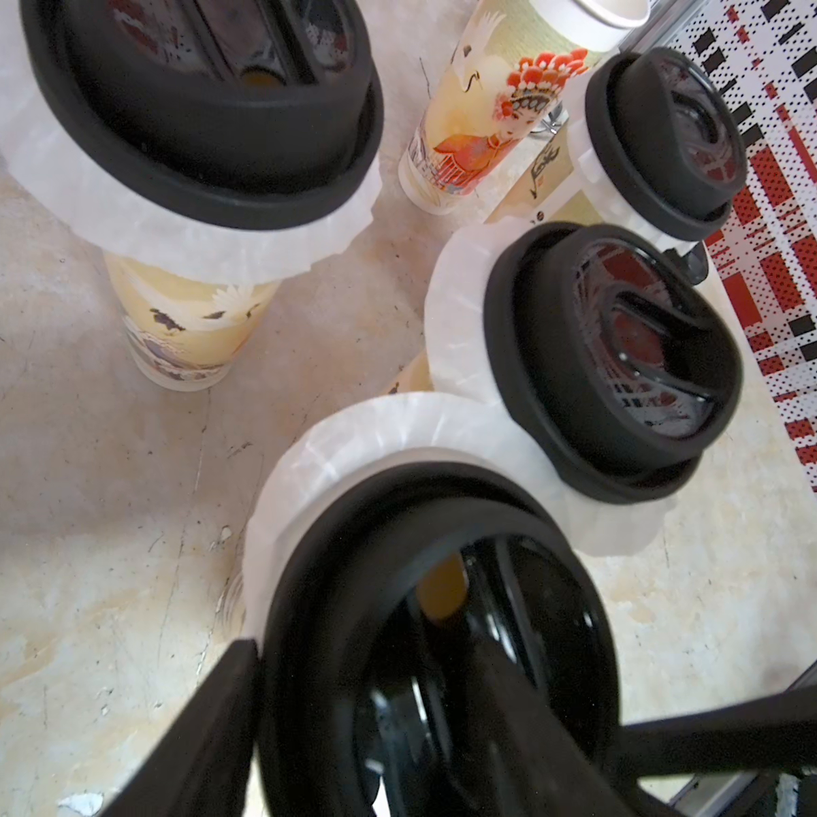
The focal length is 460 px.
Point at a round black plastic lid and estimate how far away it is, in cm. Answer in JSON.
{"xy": [664, 131], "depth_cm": 18.6}
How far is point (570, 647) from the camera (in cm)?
10.0
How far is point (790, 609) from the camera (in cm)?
43.3
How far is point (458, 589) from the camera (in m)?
0.094
